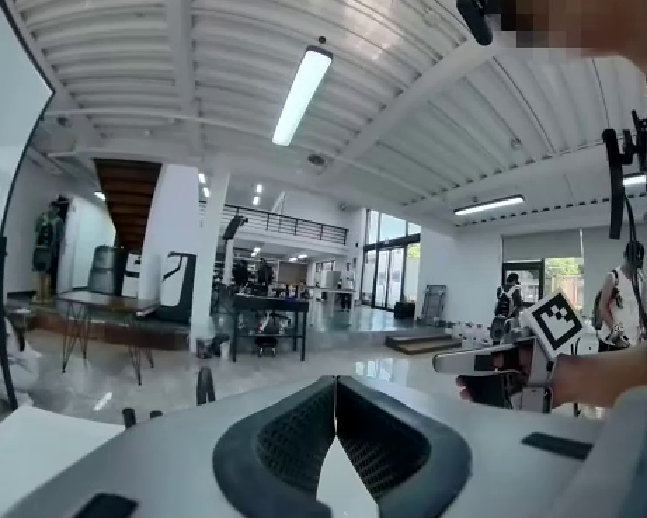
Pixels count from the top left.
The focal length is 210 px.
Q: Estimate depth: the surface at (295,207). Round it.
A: 5.1 m
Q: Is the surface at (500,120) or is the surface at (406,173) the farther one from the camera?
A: the surface at (406,173)
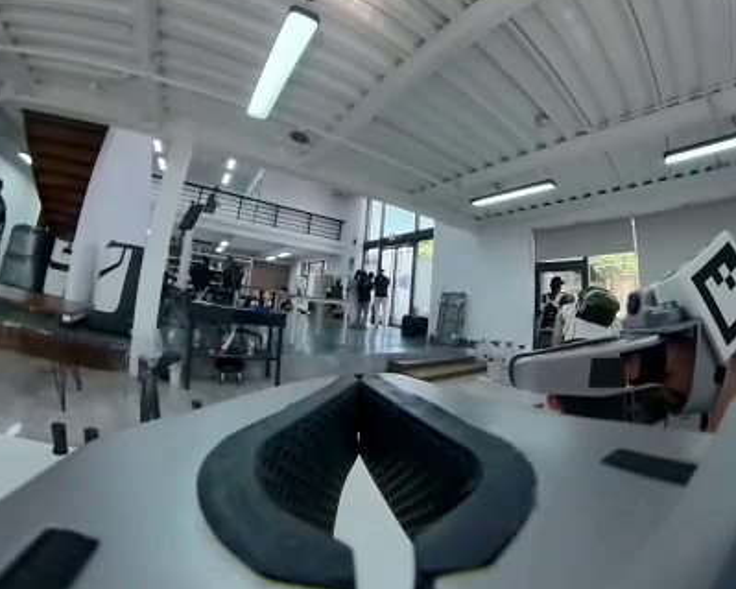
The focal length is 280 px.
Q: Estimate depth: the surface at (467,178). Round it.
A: 3.5 m
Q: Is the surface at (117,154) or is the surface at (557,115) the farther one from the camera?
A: the surface at (117,154)
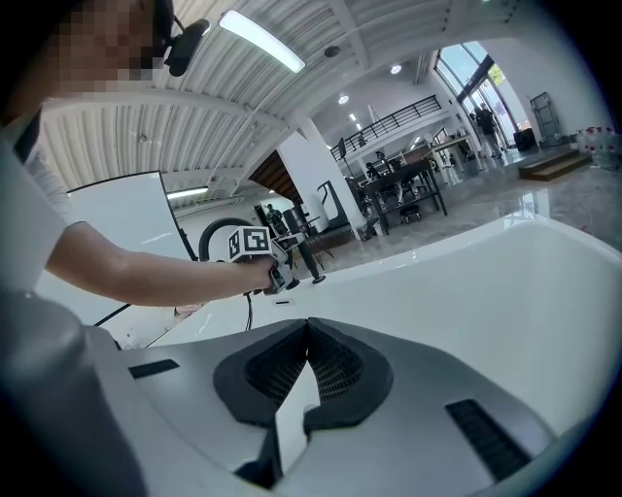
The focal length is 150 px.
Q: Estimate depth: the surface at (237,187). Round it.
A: 3.9 m
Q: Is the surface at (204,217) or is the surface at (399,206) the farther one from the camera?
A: the surface at (204,217)
